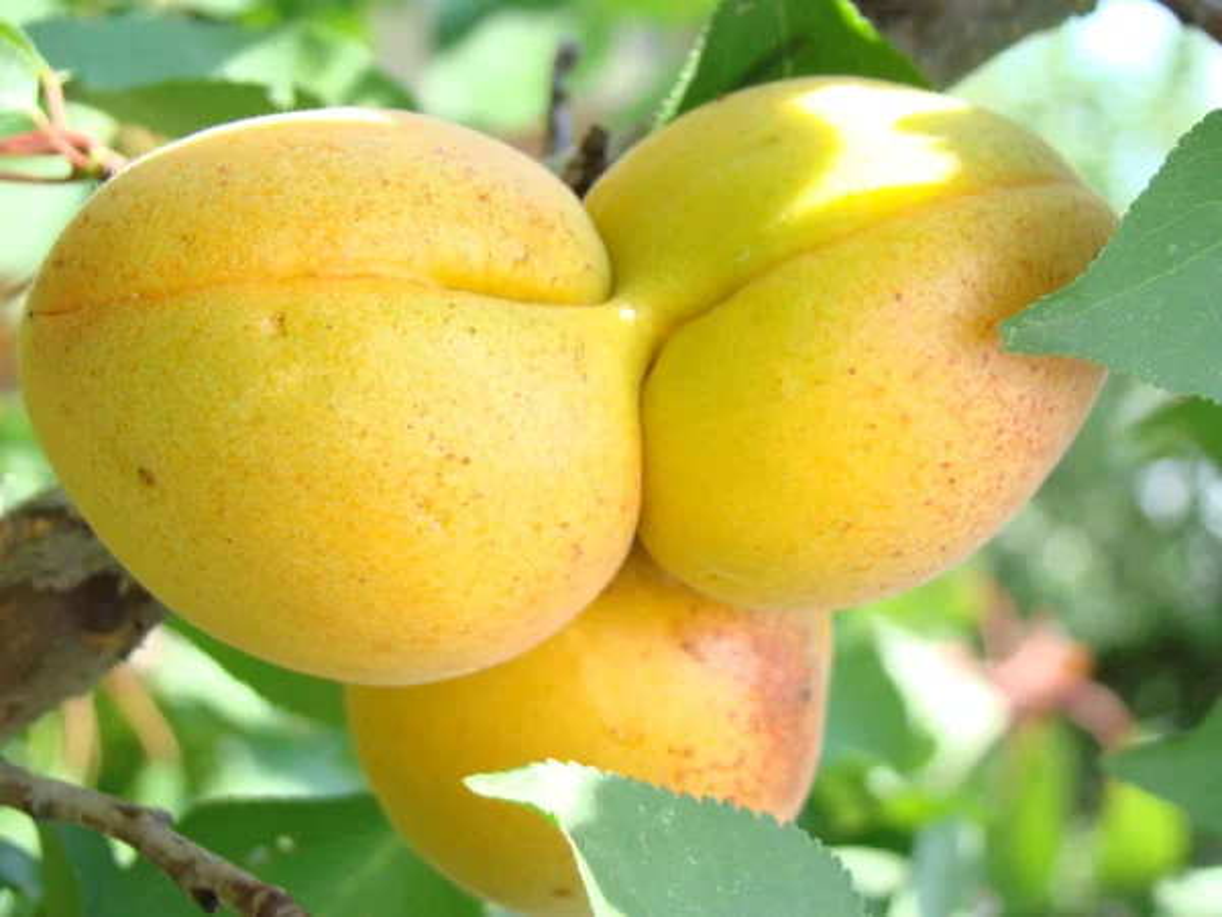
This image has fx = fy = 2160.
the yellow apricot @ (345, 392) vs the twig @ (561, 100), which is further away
My answer is the twig.
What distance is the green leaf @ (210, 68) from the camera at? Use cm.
24.2 centimetres, roughly.
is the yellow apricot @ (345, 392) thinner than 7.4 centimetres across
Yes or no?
Yes
